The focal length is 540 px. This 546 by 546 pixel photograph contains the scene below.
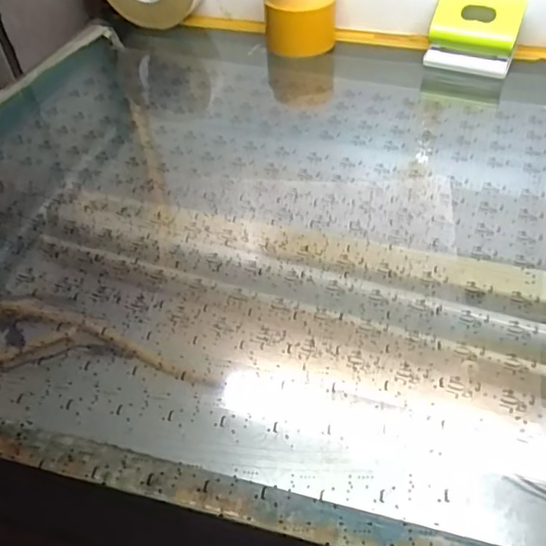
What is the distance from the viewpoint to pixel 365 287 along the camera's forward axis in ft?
1.327

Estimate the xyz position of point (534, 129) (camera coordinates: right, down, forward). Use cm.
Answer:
(27.0, -14.7, 54.7)

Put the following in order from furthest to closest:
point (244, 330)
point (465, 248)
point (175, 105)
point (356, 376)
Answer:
point (175, 105), point (465, 248), point (244, 330), point (356, 376)

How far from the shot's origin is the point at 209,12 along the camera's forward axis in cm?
76.9

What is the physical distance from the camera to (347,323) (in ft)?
1.246

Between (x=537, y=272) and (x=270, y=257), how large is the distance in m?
0.209

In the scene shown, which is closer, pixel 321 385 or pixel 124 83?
pixel 321 385

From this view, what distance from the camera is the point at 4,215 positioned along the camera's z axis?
490mm

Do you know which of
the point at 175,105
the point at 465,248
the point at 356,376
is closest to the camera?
the point at 356,376

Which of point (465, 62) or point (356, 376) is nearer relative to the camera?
point (356, 376)

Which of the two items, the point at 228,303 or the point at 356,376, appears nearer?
the point at 356,376

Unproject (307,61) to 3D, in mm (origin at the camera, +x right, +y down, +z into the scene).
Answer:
(49, -289, 748)

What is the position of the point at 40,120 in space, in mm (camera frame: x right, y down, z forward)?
(-250, -164, 604)

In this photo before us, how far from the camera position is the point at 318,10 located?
0.669m

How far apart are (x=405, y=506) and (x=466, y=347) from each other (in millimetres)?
131

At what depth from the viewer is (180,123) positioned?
0.586m

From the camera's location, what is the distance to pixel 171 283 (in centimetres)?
42.1

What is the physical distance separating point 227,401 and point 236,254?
13.5cm

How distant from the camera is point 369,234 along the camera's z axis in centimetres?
44.1

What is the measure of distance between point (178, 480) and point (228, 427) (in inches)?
1.66

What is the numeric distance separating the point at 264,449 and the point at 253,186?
0.261 m

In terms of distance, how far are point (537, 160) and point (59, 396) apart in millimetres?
464

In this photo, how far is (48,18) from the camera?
3.031ft
